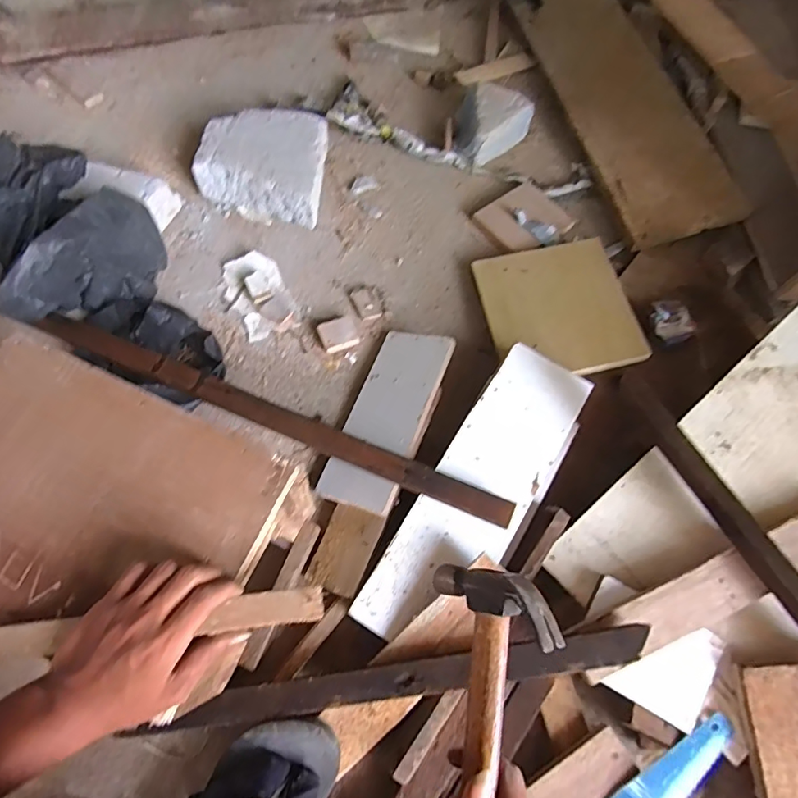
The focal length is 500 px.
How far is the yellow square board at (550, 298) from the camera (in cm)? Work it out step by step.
Endpoints: (488, 329), (627, 297)
True size ≈ 20.7 cm
Size in pixels = √((627 - 488)² + (329 - 297)²) = 143 px
Depth = focal length × true size / size in pixels = 500 × 20.7 / 143 = 72.4 cm
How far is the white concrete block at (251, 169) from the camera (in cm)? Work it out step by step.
Endpoints: (191, 169), (324, 169)
True size ≈ 22.3 cm
Size in pixels = 324 - 191 = 133 px
Depth = focal length × true size / size in pixels = 500 × 22.3 / 133 = 83.8 cm
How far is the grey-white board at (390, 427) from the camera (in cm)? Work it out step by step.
Endpoints: (428, 335), (348, 506)
True size ≈ 25.4 cm
Size in pixels = √((428 - 348)² + (506 - 335)²) = 189 px
Depth = focal length × true size / size in pixels = 500 × 25.4 / 189 = 67.2 cm
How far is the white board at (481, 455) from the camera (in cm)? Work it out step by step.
Endpoints: (556, 363), (388, 640)
True size ≈ 39.8 cm
Size in pixels = √((556 - 388)² + (640 - 363)²) = 324 px
Depth = focal length × true size / size in pixels = 500 × 39.8 / 324 = 61.4 cm
